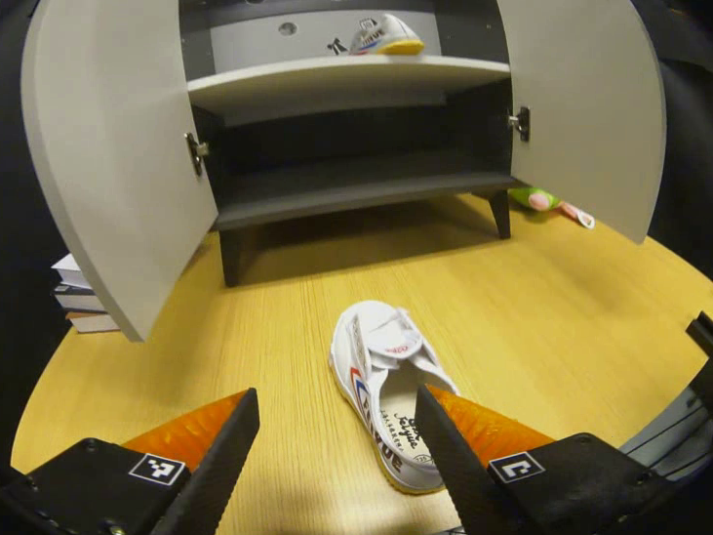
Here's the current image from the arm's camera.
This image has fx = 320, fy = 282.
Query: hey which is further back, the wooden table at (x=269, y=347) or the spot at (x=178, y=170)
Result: Farther: the wooden table at (x=269, y=347)
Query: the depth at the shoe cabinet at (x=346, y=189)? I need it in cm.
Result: It's about 40.4 cm away.
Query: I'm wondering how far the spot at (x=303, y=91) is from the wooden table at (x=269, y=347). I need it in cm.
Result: Looks like 42.6 cm.
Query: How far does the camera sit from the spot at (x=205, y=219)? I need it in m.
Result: 0.331 m, roughly.
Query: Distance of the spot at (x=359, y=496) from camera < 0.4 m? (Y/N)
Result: Y
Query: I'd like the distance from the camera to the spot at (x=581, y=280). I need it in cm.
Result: It's roughly 36.5 cm from the lens.
